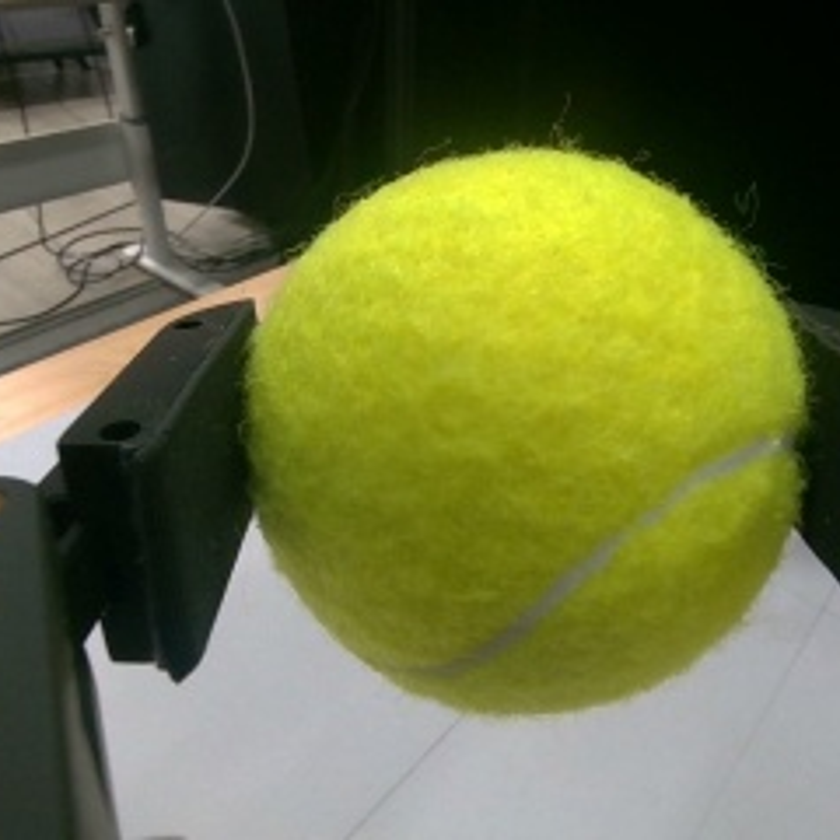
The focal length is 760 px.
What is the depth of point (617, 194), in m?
0.087
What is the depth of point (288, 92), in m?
1.801
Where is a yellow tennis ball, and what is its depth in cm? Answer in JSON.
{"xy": [530, 386], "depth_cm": 7.7}
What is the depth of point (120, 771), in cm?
27.3
